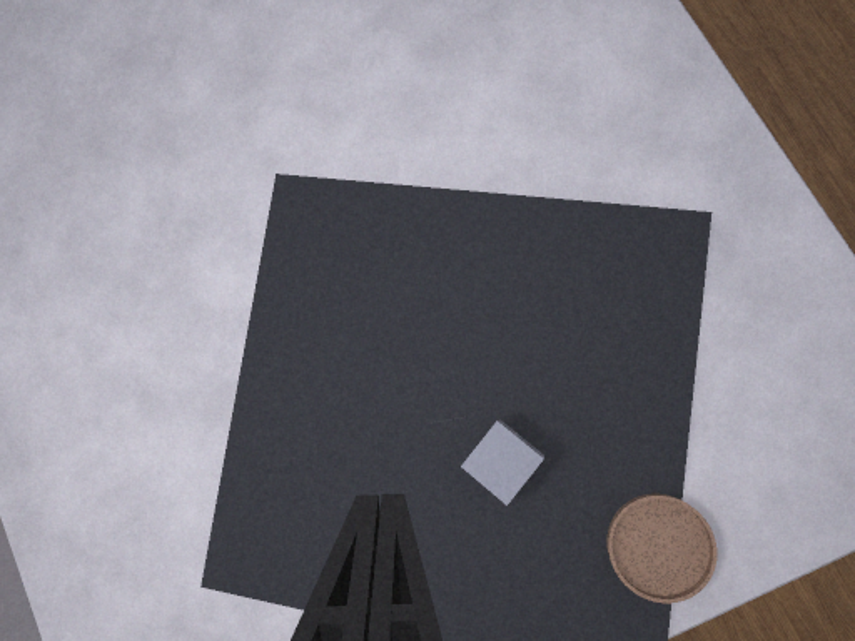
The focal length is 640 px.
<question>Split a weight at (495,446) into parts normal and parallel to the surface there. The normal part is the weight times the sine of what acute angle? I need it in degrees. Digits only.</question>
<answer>90</answer>
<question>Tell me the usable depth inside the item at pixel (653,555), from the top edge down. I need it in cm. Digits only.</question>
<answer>0.9</answer>
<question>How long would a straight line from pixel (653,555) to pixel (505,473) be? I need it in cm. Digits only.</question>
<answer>12.2</answer>
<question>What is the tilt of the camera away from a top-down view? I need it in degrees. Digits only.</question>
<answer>13</answer>
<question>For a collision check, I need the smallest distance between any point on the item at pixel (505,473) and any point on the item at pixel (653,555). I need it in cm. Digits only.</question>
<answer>6.4</answer>
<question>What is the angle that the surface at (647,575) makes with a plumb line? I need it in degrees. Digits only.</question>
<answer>90</answer>
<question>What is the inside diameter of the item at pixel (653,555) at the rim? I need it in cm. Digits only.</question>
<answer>6.6</answer>
